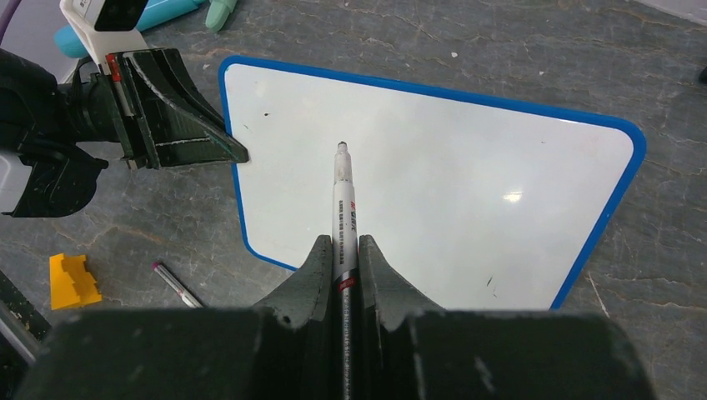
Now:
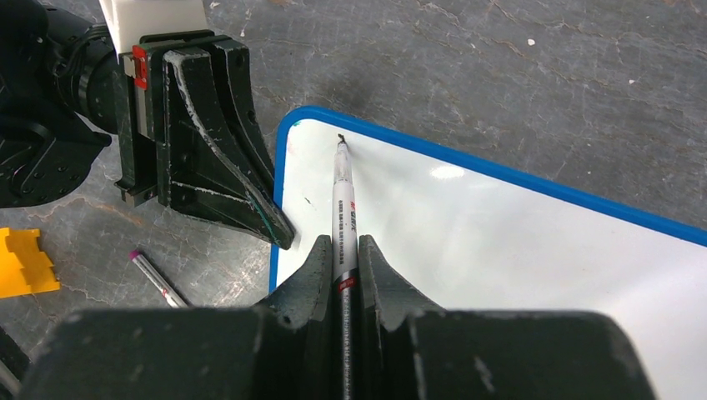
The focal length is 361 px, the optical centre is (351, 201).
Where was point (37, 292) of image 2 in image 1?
[84, 303]
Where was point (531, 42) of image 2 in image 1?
[454, 55]
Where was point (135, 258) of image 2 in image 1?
[156, 268]
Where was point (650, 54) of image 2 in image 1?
[554, 49]
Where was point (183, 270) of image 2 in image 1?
[194, 274]
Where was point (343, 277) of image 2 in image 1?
on the gripper
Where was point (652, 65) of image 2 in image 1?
[557, 57]
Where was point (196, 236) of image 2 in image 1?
[202, 245]
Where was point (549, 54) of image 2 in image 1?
[469, 62]
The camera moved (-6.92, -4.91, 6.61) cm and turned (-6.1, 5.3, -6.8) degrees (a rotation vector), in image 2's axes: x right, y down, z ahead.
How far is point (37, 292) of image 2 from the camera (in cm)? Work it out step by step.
In image 1: (84, 303)
Lens distortion: small
With the camera's turn undone = (84, 303) rotated by (6.1, -5.3, 6.8) degrees = (26, 233)
Parallax in y = 233 − 292 = -59 px
Pixels from centre = 233 − 201 = 32 px
Depth = (focal length × move down − pixels from centre × move ahead) ÷ parallax = (361 × (-4.91) − 32 × 6.61) ÷ (-59) = (-1772.51 − 211.52) ÷ (-59) = -1984.03 ÷ (-59) = 33.6 cm
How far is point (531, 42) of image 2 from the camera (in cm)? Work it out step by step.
In image 1: (454, 55)
Lens distortion: small
With the camera's turn undone = (454, 55) rotated by (6.1, -5.3, 6.8) degrees = (442, 24)
Parallax in x = 442 − 531 = -89 px
Pixels from centre = 442 − 351 = 91 px
Depth = (focal length × move right − pixels from centre × move ahead) ÷ parallax = (361 × (-6.92) − 91 × 6.61) ÷ (-89) = (-2498.12 − 601.51) ÷ (-89) = -3099.63 ÷ (-89) = 34.8 cm
